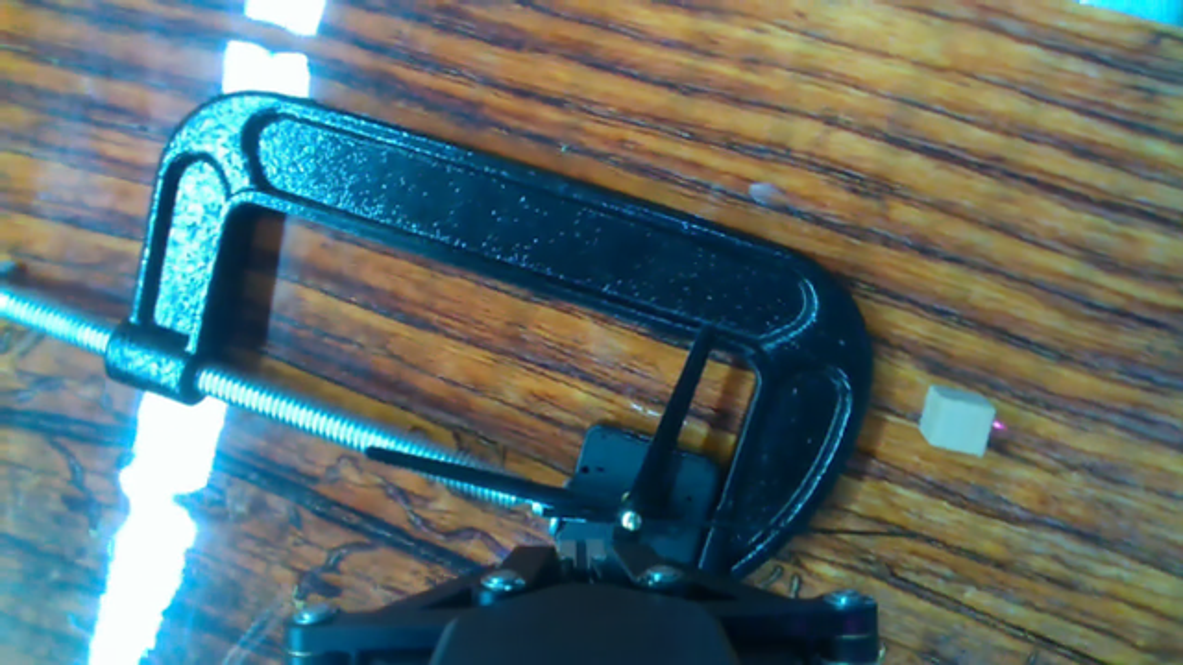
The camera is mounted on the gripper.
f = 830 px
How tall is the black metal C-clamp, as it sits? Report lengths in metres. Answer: 0.026 m
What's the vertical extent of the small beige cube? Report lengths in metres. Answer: 0.020 m
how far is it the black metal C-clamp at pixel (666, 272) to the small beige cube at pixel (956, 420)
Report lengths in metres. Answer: 0.117 m
